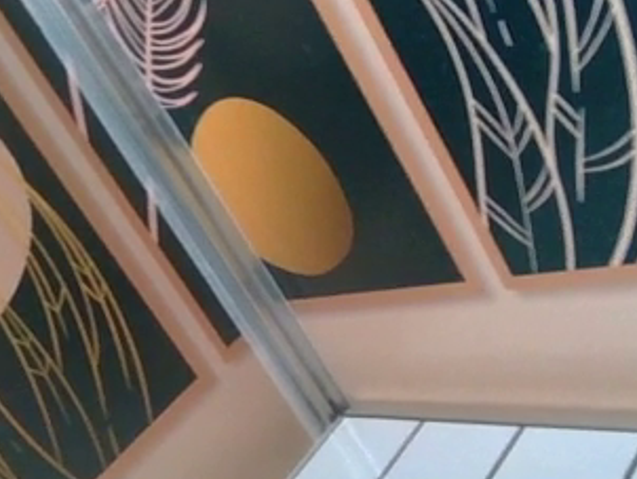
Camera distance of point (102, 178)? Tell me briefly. Point (102, 178) appears at a camera distance of 74.8 centimeters.
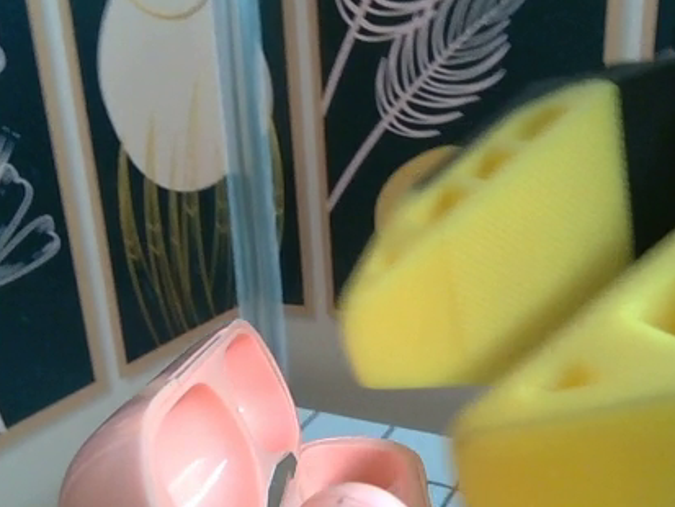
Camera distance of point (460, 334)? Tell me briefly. Point (460, 334) appears at a camera distance of 10.9 centimeters.
